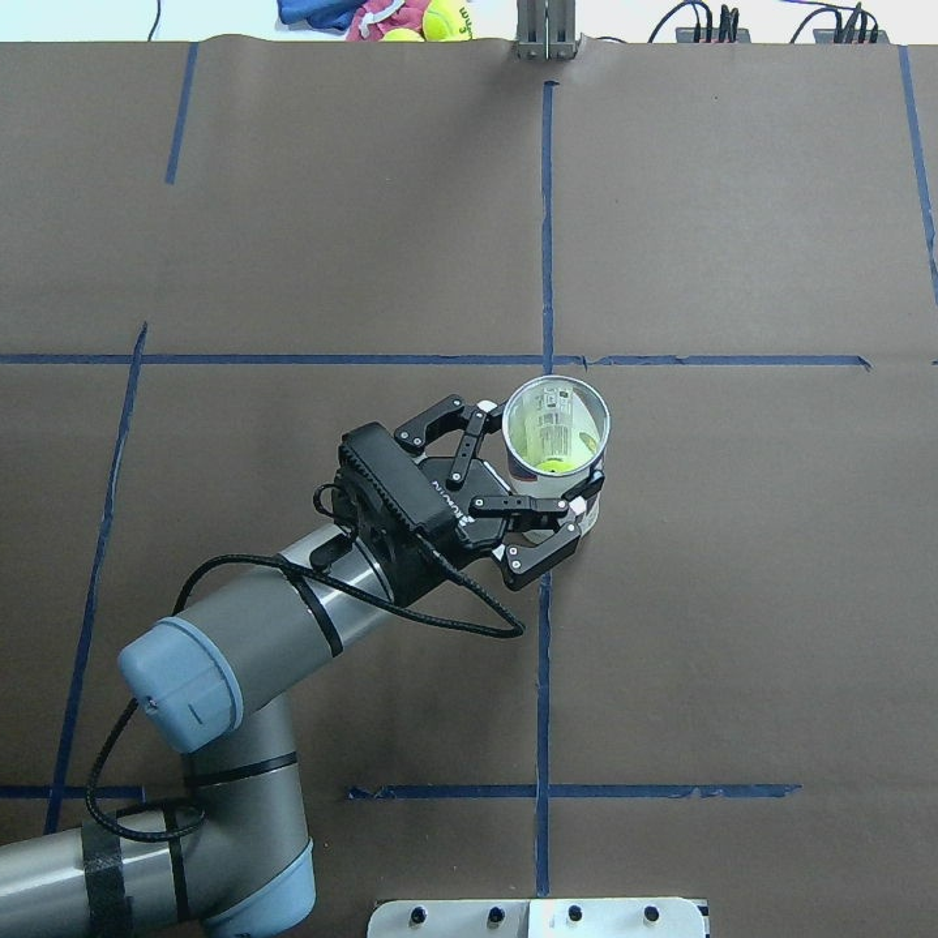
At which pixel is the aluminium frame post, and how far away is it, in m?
(545, 29), 0.992 m
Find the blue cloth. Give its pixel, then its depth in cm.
(334, 17), 117.6 cm
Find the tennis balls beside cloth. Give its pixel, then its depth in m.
(442, 20), 1.113 m
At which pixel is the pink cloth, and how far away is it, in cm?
(372, 20), 115.8 cm
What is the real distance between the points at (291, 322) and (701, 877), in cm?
63.3
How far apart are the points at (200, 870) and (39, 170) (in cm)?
76.9
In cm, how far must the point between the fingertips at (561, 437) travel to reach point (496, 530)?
9.8
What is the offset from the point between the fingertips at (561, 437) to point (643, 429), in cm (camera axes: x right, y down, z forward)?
7.8, -1.4, 19.7
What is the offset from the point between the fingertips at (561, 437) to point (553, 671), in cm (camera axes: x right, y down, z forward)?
-0.8, 19.8, 11.2
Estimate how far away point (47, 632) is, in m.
0.797
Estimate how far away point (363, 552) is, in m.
0.575
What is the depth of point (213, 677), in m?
0.520
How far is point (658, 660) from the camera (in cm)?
79.5
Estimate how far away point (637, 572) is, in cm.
82.2
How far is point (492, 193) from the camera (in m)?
0.967
